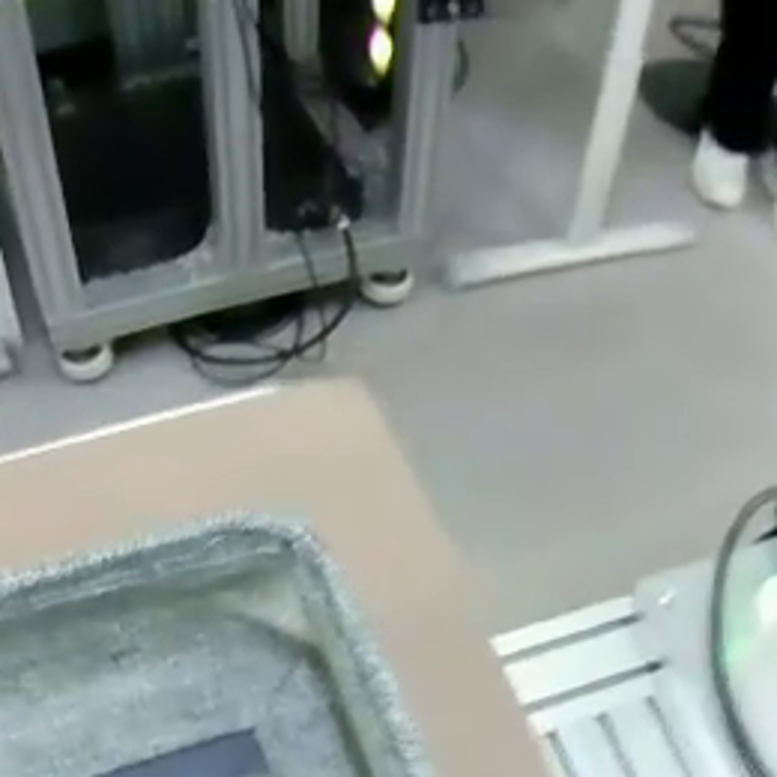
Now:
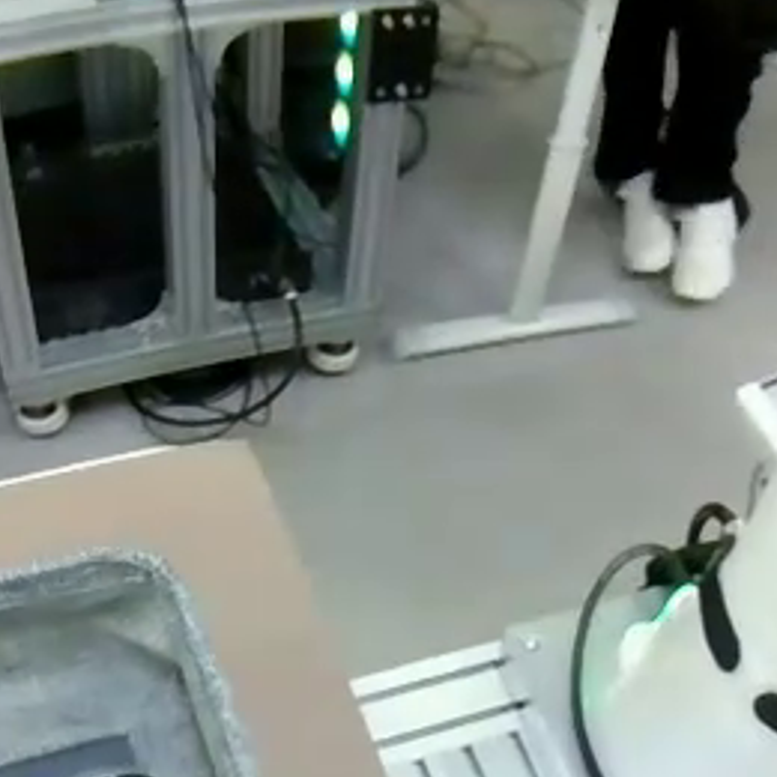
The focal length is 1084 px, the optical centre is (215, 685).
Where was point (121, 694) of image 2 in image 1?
[245, 682]
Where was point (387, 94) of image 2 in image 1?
[438, 11]
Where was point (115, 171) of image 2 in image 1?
[151, 103]
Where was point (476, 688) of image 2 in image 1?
[608, 649]
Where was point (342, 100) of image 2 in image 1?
[381, 24]
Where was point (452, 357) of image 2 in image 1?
[509, 284]
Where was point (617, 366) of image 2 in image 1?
[677, 291]
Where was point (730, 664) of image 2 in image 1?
out of view
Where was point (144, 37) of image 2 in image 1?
out of view
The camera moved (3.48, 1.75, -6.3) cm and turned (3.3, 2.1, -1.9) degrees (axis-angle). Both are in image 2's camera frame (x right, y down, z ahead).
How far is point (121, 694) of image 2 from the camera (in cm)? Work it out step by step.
Match in image 1: (245, 682)
Lens distortion: small
Corrected for the turn = (245, 682) rotated by (-3.3, -2.1, 1.9) degrees = (204, 745)
Parallax in x = 204 - 121 = 83 px
Pixels from centre = 204 - 215 = -11 px
Depth = (focal length * move right - pixels from centre * move ahead) / parallax = (1084 * 3.48 - (-11) * (-6.3)) / 83 = (3772.32 - 69.3) / 83 = 3703.02 / 83 = 44.6 cm
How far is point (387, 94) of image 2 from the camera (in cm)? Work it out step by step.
Match in image 1: (438, 11)
Lens distortion: too large to triangulate
Depth ≈ 134.5 cm
